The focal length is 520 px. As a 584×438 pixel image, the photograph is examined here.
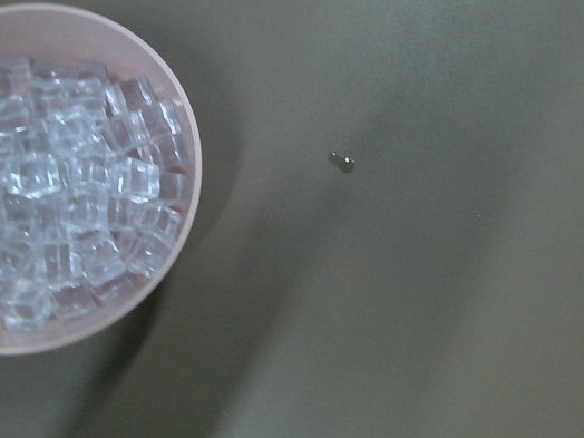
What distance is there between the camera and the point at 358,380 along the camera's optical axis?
1.189ft

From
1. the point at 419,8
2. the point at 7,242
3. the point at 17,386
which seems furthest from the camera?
the point at 419,8

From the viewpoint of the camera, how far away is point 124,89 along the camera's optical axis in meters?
0.315

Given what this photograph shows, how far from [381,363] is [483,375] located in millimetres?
72

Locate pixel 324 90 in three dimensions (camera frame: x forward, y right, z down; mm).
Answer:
(381, 24, -95)

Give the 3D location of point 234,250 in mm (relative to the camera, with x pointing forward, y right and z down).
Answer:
(365, -41, 22)

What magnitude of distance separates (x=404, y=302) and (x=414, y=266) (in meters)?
0.026

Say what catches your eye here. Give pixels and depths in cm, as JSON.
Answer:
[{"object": "ice", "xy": [44, 213], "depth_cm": 30.6}]

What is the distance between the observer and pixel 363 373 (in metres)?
0.363

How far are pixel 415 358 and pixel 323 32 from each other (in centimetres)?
24.7

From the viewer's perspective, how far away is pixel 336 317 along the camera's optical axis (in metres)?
0.366

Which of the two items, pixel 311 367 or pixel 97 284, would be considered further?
pixel 311 367

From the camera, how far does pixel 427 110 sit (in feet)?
1.262

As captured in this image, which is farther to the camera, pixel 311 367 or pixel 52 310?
pixel 311 367

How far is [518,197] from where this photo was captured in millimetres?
383

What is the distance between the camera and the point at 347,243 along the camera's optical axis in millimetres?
371

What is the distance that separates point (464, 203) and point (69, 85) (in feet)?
0.921

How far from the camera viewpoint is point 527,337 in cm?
37.4
